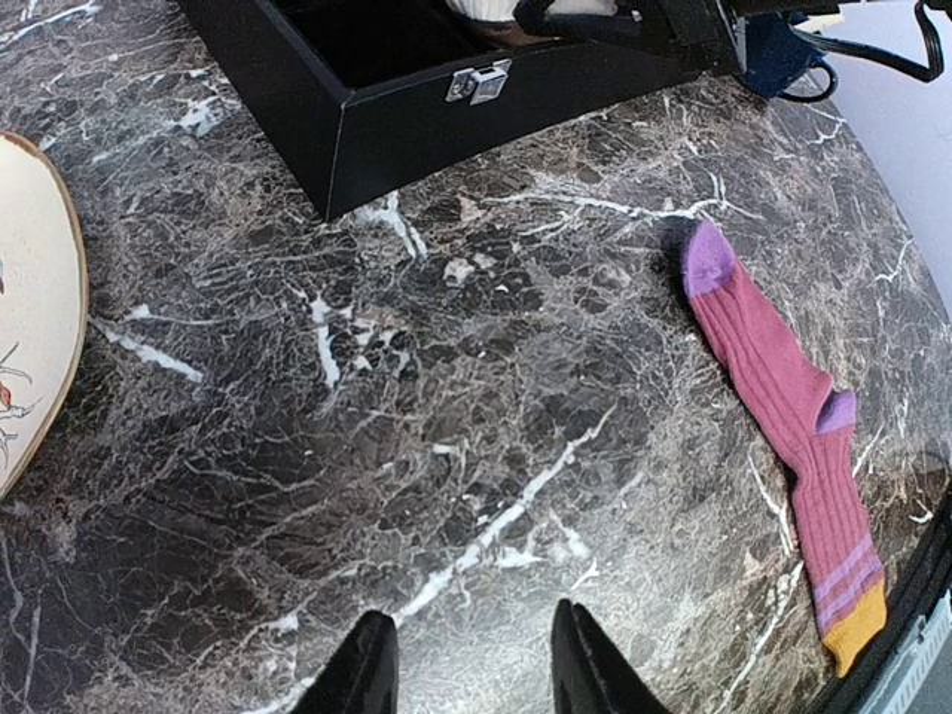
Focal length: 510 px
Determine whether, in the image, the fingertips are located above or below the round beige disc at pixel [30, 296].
The fingertips appear below the round beige disc at pixel [30, 296] in the image.
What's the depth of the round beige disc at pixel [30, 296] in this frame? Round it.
Close to 16 cm.
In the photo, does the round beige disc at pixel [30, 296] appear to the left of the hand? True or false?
true
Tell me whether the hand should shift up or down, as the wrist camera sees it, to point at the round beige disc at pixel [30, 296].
Move the hand up.
